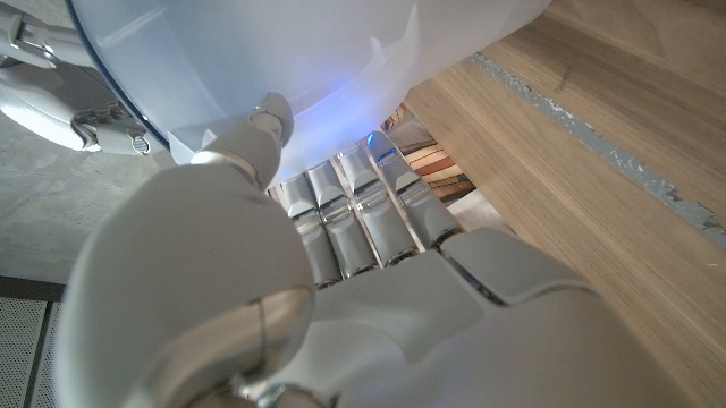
Measured from the camera, the point at (504, 76) is 284 mm away.
The camera sees the point at (148, 160) at a depth of 897 mm.
A string stretched from the point at (655, 143) to the point at (504, 76) would measure 147 mm.
